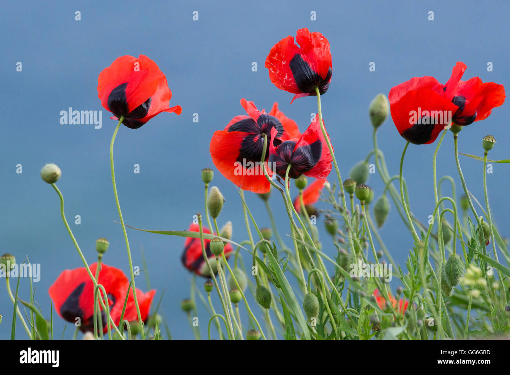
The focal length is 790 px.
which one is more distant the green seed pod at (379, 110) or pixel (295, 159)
green seed pod at (379, 110)
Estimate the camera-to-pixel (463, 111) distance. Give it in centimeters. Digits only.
52.0
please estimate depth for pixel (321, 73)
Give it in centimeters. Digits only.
51.7
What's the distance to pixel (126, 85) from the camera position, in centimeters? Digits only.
51.6
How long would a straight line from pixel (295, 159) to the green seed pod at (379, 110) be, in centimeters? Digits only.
12.1
